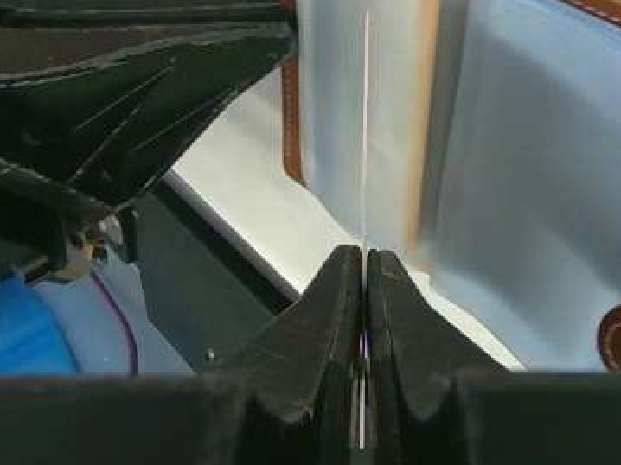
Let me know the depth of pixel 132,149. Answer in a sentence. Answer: In this image, the depth of pixel 132,149 is roughly 0.220 metres.
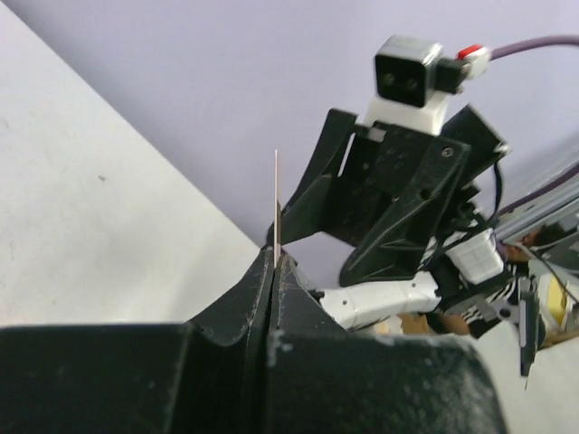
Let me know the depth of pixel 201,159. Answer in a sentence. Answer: In this image, the depth of pixel 201,159 is roughly 0.778 metres.
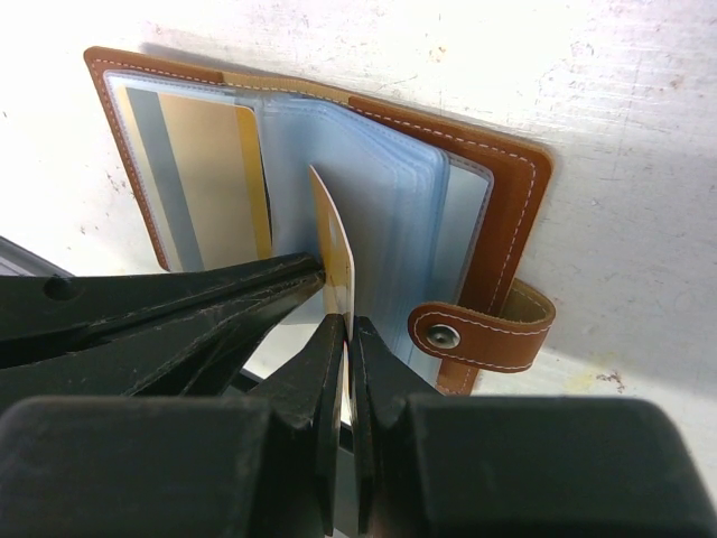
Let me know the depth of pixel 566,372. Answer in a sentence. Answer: In this image, the depth of pixel 566,372 is roughly 0.139 metres.
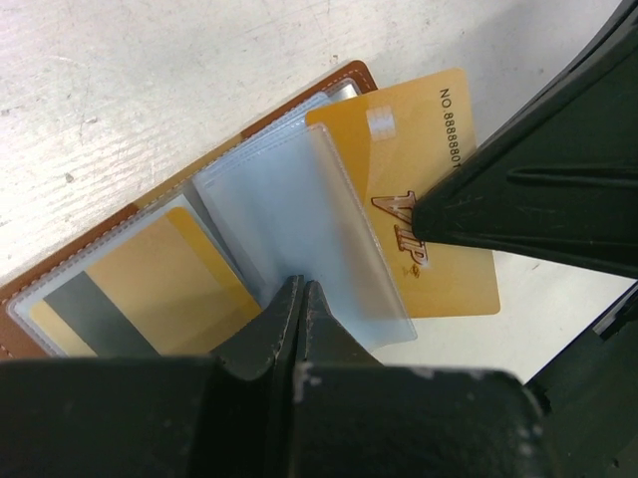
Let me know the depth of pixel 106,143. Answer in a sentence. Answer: In this image, the depth of pixel 106,143 is roughly 0.128 metres.
